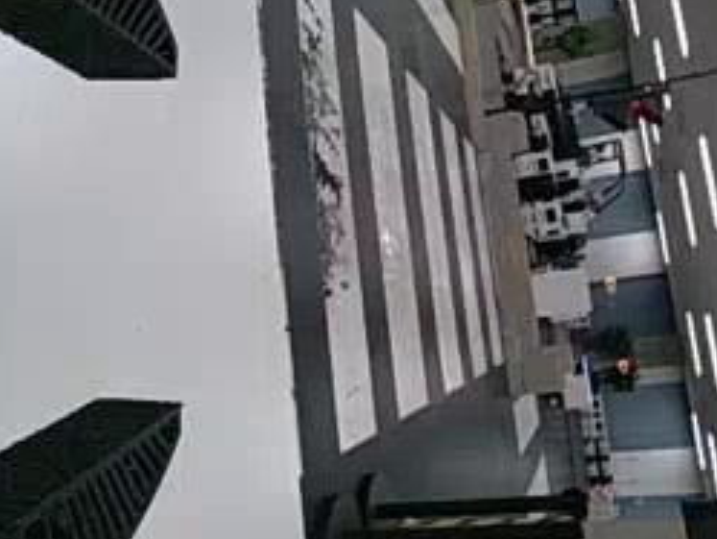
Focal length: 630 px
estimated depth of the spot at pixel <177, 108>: 54 centimeters.
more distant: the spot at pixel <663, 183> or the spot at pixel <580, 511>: The spot at pixel <663, 183>.
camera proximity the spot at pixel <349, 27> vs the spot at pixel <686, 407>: The spot at pixel <349, 27>.
